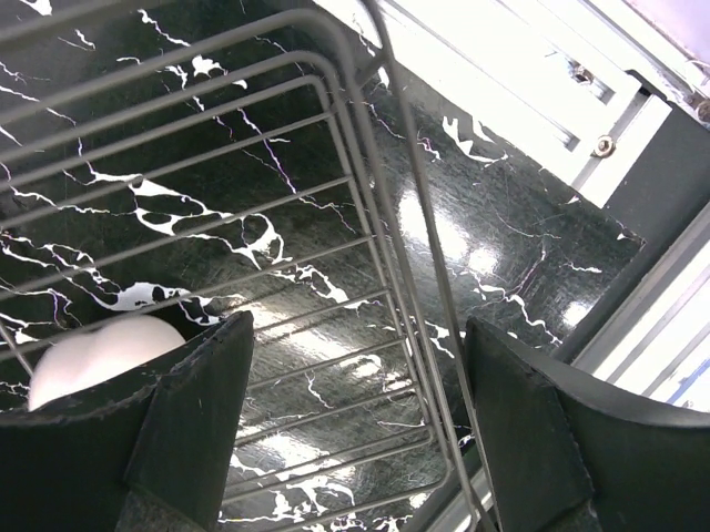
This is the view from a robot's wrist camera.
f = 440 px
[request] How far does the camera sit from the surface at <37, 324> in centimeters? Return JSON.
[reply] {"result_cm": 24.0}
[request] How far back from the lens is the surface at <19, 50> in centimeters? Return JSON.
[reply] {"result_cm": 19.5}
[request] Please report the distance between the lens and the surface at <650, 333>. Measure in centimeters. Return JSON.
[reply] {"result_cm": 26.9}
